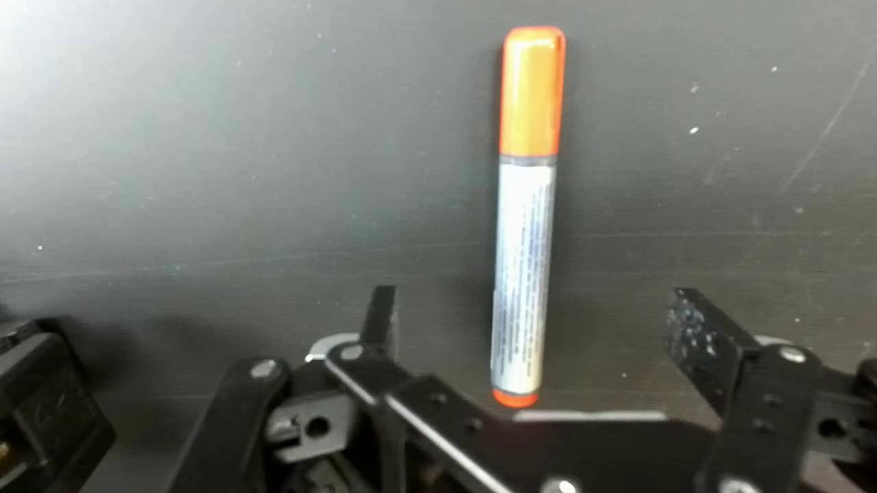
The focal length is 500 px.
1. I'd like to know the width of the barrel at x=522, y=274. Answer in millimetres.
18 mm.
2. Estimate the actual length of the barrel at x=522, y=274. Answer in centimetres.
13.3 cm.
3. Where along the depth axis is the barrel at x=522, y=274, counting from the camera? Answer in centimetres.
17.0 cm.
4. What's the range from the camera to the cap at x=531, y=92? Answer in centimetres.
15.0 cm.
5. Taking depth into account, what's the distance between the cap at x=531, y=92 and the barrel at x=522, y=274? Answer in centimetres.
5.9 cm.
